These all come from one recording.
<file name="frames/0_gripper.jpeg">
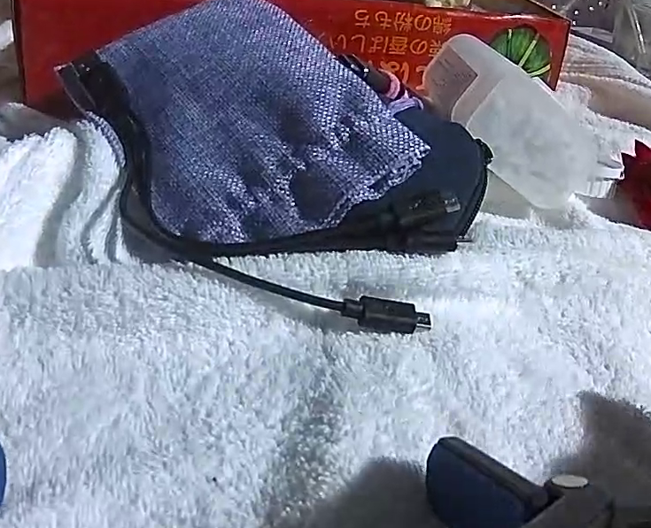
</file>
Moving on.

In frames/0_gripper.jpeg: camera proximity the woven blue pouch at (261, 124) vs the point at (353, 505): point at (353, 505)
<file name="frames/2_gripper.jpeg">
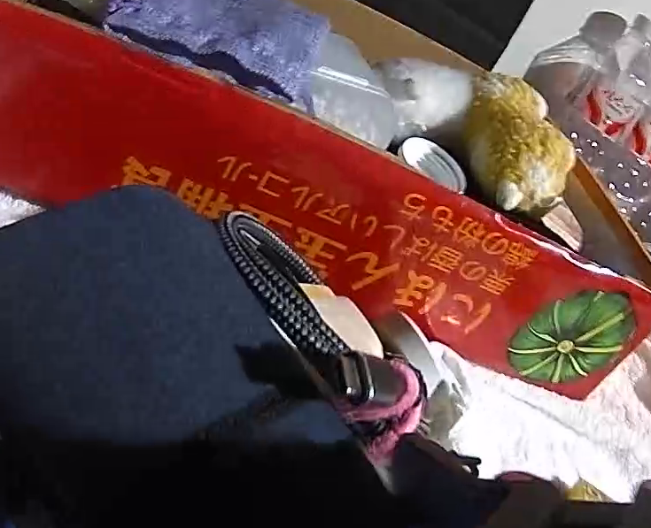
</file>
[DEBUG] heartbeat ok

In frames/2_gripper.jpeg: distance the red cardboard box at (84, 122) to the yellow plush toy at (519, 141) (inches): 9.3
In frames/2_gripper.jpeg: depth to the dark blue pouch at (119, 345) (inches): 5.2
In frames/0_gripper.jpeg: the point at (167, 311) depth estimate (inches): 7.6
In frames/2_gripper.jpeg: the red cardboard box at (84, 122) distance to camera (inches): 8.0
